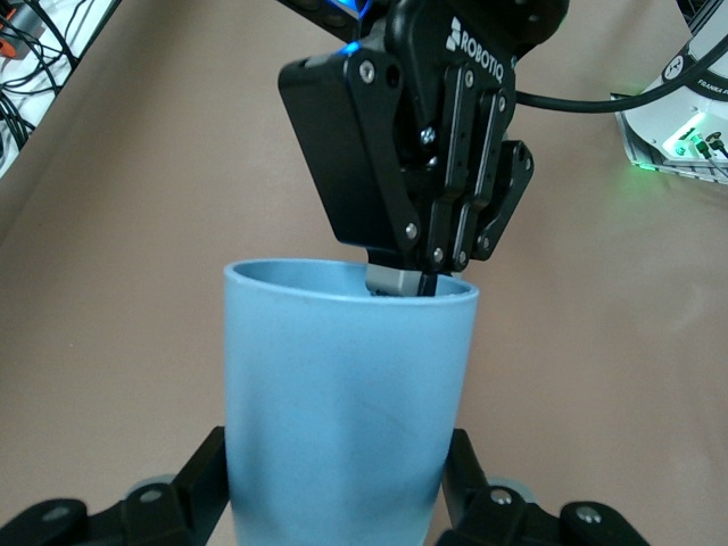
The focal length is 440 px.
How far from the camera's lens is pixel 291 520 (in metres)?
0.161

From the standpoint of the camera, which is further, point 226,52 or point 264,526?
point 226,52

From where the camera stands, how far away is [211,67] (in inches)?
28.41

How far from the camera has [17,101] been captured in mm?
607

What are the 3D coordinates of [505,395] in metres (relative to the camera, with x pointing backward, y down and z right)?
(-0.526, 0.140, 0.165)

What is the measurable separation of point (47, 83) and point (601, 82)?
97.8 centimetres

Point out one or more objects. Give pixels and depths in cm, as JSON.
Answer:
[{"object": "blue cup", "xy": [341, 398], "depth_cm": 15.2}]

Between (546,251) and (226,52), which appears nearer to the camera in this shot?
(546,251)

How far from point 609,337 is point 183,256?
56.6 cm

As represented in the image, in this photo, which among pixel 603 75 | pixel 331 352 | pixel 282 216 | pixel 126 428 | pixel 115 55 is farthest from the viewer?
pixel 603 75

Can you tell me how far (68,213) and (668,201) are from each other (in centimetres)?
91.0

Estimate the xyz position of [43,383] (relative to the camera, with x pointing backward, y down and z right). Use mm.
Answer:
(-452, 110, -335)

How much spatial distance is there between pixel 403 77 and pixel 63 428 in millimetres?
478

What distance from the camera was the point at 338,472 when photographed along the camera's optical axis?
0.159 m

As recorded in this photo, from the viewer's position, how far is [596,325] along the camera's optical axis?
59.6 centimetres

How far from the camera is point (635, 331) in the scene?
0.602 metres

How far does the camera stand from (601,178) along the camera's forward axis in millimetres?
745

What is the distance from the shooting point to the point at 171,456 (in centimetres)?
43.7
